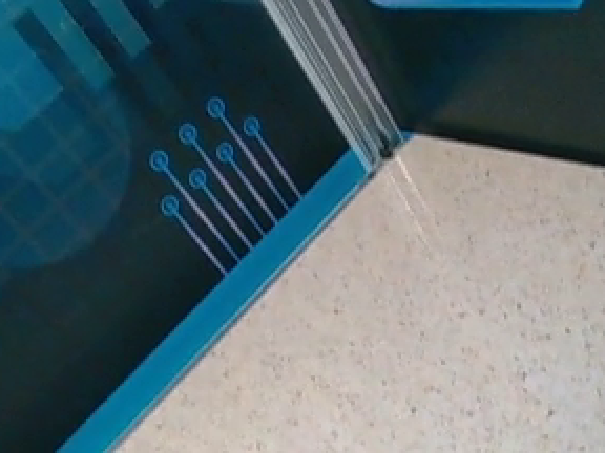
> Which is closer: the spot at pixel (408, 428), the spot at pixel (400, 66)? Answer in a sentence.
That's the spot at pixel (408, 428).
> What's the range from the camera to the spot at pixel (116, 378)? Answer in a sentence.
The depth is 29.9 in.
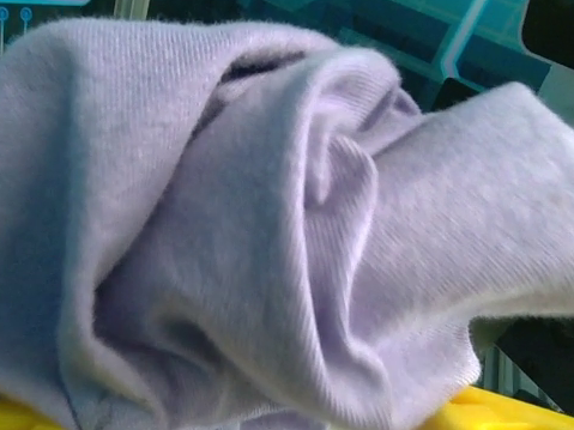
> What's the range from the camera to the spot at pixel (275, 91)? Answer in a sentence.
The depth is 2.6 in.
